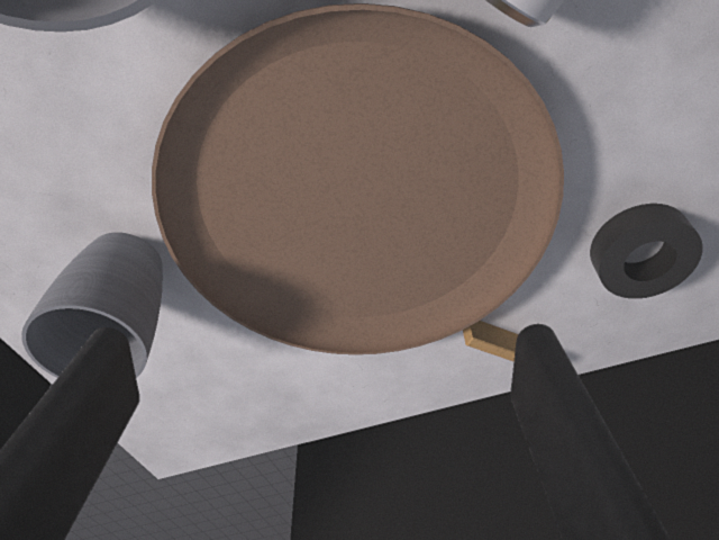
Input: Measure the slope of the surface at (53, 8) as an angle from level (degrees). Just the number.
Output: 77
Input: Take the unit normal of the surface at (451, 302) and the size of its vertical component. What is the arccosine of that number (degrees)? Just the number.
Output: 22
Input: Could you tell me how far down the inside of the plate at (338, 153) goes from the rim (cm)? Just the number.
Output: 1.5
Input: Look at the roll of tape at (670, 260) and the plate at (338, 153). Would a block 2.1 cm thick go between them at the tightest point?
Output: yes
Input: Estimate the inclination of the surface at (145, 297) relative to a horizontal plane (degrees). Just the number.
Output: 85
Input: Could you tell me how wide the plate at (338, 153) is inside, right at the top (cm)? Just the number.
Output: 23.1
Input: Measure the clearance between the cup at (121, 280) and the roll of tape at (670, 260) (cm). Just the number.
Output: 27.4
